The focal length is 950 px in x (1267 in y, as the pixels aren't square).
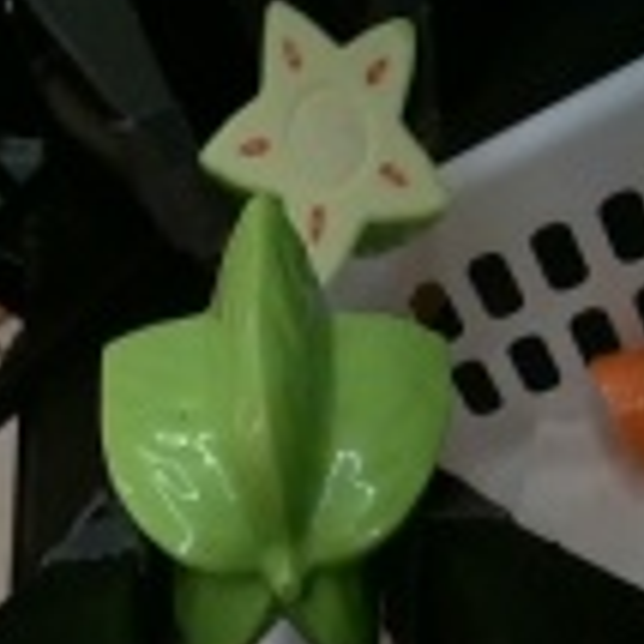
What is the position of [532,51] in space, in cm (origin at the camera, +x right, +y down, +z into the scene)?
(10.9, -10.6, 51.6)

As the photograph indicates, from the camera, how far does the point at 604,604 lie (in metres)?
0.10

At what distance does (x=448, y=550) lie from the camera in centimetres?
10.8

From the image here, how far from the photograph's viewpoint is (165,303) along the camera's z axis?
1.978 ft

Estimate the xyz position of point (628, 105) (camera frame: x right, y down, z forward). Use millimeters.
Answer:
(99, -52, 321)

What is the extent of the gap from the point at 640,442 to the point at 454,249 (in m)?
0.09

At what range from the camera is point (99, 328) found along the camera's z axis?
0.63 meters

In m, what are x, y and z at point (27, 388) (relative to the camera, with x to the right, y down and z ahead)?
(-0.206, 0.035, 0.644)

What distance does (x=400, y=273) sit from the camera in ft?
1.21

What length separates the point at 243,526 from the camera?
101 millimetres

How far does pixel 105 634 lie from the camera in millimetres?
92

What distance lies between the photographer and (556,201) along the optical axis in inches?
13.56

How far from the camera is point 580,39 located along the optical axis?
1.643ft
